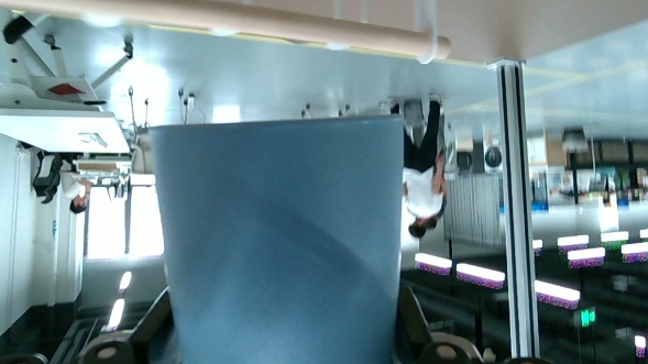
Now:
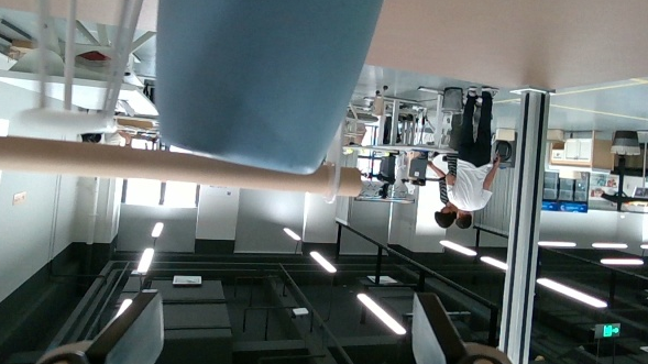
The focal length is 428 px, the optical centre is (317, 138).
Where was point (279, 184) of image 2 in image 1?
[389, 46]
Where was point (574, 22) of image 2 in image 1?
out of view
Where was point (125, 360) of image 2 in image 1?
on the gripper
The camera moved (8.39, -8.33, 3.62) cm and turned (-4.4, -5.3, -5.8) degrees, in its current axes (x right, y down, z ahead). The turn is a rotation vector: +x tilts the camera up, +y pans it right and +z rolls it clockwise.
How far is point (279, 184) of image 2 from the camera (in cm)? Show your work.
In image 1: (389, 46)
Lens distortion: small
Without the rotation = (389, 46) rotated by (4.4, 5.3, 5.8) degrees = (443, 19)
Parallax in y = 19 − 184 = -165 px
Pixels from centre = 19 − 138 = -119 px
Depth = (focal length × move down − pixels from centre × move ahead) ÷ parallax = (428 × (-8.33) − (-119) × 3.62) ÷ (-165) = (-3565.24 − (-430.78)) ÷ (-165) = -3134.46 ÷ (-165) = 19.0 cm
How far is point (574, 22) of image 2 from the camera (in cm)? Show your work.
In image 1: out of view, so can't triangulate
Depth by eye ≈ 43.4 cm
